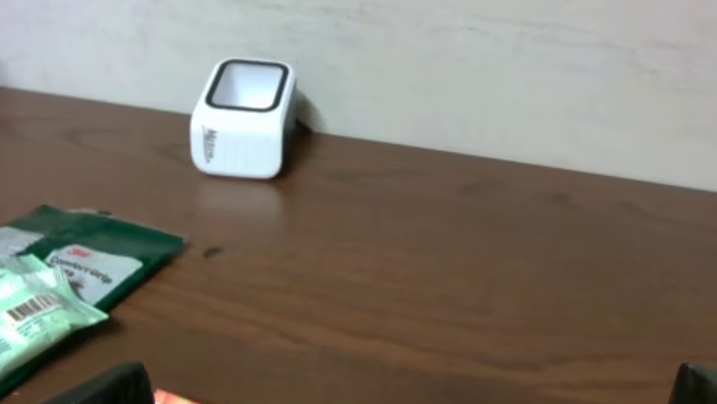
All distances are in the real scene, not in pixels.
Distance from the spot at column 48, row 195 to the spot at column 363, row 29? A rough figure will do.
About 34 centimeters, straight-line.
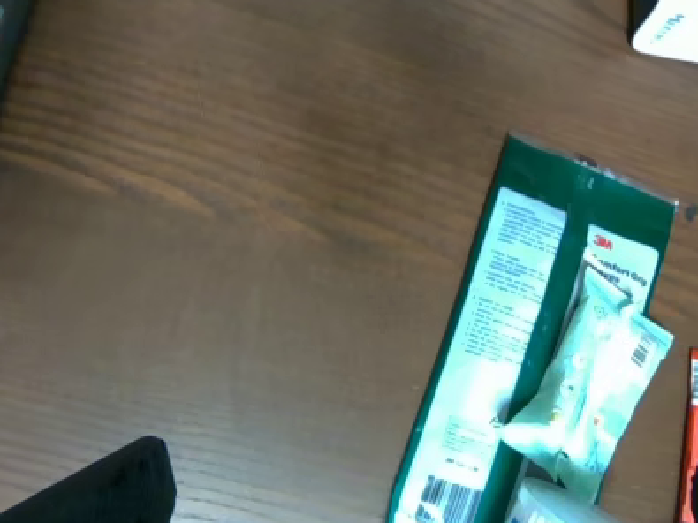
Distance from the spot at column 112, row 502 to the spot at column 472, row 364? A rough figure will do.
About 31 centimeters, straight-line.
